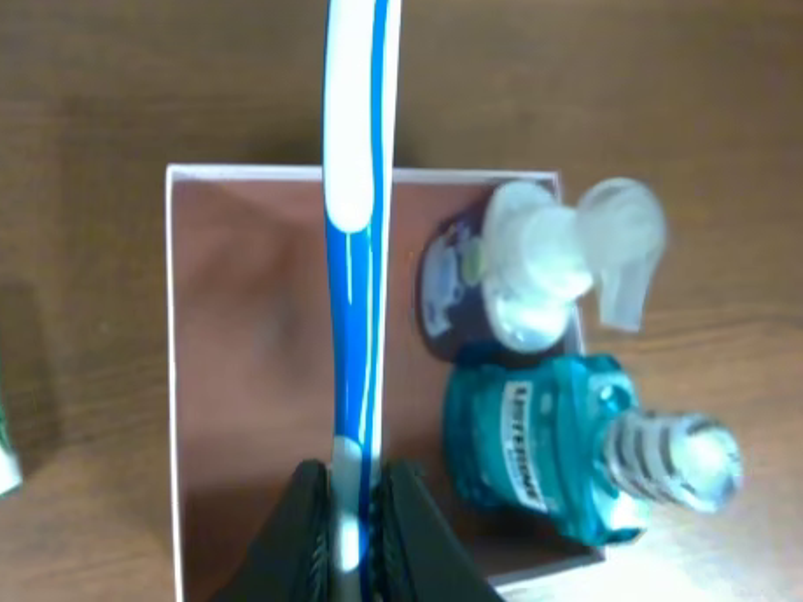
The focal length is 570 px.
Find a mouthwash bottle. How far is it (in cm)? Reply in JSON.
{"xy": [562, 452], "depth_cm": 23.2}
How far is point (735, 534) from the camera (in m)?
0.390
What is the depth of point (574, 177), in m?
0.406
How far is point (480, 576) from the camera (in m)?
0.059
